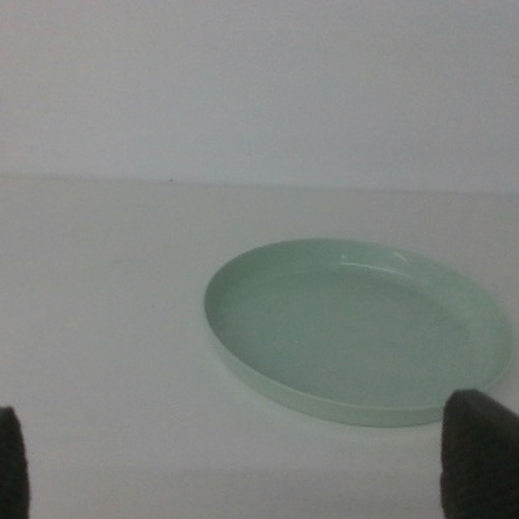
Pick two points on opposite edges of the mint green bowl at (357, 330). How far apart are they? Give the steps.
Real span ~ 18.1 cm
Opposite edges: (204, 307), (510, 358)
Span in pixels = sqrt((510 - 204)**2 + (358 - 307)**2) = 310 px
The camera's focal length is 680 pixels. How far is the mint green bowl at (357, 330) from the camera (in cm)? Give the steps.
Distance = focal length * real span / span in pixels = 680 * 18.1 / 310 = 39.7 cm
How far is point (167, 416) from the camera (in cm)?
35.3
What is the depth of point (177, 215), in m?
0.576
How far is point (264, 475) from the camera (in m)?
0.321
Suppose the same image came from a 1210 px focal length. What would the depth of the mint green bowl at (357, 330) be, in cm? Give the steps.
Distance = focal length * real span / span in pixels = 1210 * 18.1 / 310 = 70.6 cm
